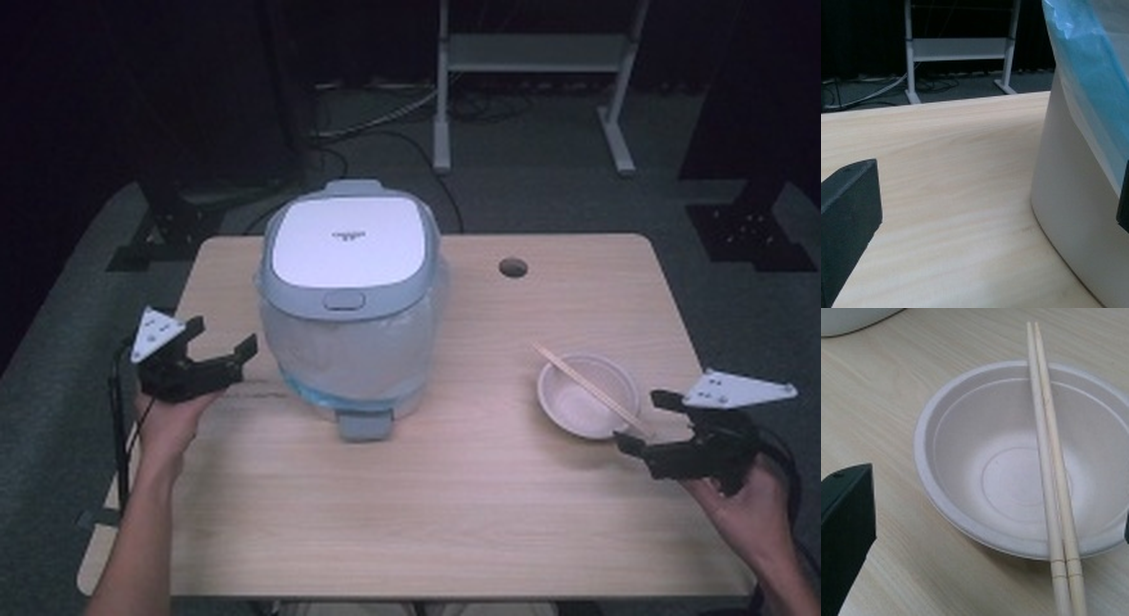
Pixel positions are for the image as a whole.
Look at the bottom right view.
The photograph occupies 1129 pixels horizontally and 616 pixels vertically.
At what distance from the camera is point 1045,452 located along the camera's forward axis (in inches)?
6.63

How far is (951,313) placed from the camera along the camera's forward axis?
336mm

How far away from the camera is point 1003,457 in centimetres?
22.7

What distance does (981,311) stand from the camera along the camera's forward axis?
34.0 cm

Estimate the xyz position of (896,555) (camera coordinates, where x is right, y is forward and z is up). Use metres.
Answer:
(-0.043, 0.185, -0.051)

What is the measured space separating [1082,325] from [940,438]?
0.709ft

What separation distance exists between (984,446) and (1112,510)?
89mm

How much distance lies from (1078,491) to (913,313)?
0.242 m

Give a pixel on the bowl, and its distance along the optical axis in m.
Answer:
(989, 465), 0.223 m

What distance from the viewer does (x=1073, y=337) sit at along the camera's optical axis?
1.037 feet

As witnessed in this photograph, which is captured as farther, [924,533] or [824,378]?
[824,378]

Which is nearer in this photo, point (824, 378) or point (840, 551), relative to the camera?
point (840, 551)

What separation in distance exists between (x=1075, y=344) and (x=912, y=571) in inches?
9.54

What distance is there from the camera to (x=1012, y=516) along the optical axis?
201 mm

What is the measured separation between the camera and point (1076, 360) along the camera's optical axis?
0.294 m

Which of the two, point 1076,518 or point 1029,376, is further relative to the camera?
point 1029,376

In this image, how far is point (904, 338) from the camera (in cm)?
30.9

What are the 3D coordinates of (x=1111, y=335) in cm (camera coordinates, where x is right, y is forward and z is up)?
(12.7, 31.8, 11.9)
